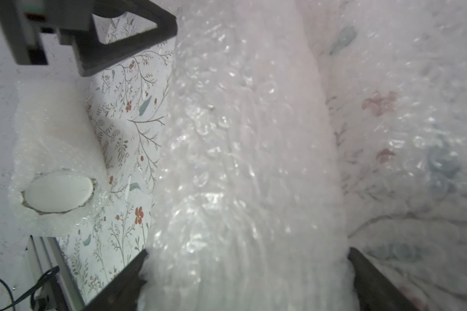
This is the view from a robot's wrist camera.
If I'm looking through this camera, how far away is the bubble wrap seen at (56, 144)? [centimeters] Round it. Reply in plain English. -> Measured from the camera, the bubble wrap seen at (56, 144) is 27 centimeters away.
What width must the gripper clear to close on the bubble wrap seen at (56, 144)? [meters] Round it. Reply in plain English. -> The width of the bubble wrap seen at (56, 144) is 0.11 meters.
